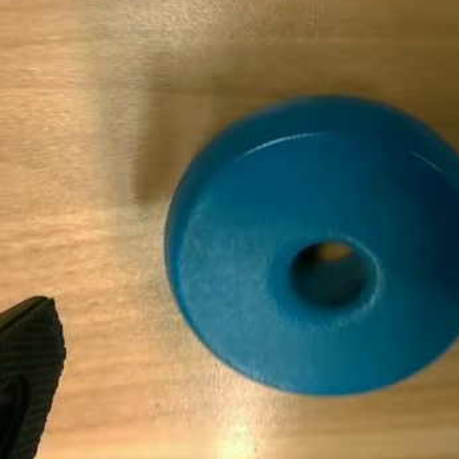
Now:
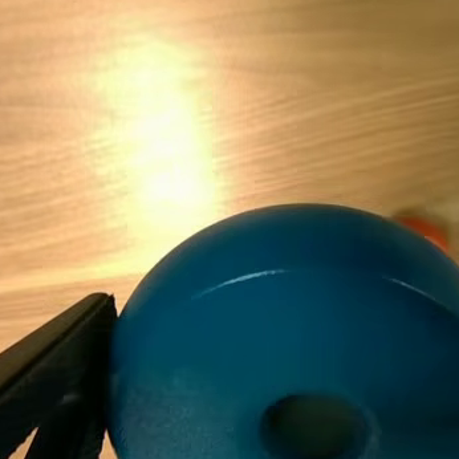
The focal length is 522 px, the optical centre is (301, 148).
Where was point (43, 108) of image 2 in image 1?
out of view
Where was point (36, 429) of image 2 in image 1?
on the gripper
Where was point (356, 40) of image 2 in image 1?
out of view
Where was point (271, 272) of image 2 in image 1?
moved
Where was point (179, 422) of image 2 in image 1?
moved
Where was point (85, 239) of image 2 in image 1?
hidden
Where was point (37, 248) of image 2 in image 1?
out of view
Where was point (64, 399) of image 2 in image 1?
on the gripper
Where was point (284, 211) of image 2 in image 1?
on the gripper
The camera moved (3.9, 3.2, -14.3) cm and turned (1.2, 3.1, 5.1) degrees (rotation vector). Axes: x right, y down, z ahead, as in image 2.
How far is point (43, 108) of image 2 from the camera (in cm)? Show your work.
In image 1: out of view, so can't triangulate
Estimated depth ≈ 25.5 cm
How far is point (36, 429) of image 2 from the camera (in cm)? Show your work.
In image 1: it moves with the camera, so can't triangulate
Estimated depth ≈ 5.9 cm
